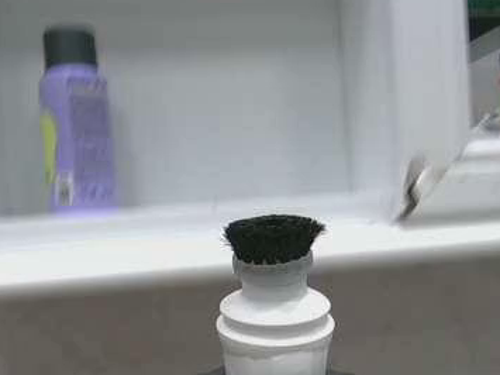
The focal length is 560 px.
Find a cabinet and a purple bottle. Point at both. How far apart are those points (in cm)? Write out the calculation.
Cabinet: pixel (142, 258), depth ≈ 31.8 cm
Purple bottle: pixel (79, 120), depth ≈ 34.7 cm
Offset in the image plane ≈ 9.8 cm
Depth offset = 34.7 - 31.8 = 2.9 cm
Straight-line distance = √(offset in the image plane² + depth offset²) = √(9.8² + 2.9²) = 10.2 cm
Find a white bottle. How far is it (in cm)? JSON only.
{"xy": [273, 354], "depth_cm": 18.1}
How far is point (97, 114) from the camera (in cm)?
35.5
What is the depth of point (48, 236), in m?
0.328
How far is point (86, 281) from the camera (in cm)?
30.7
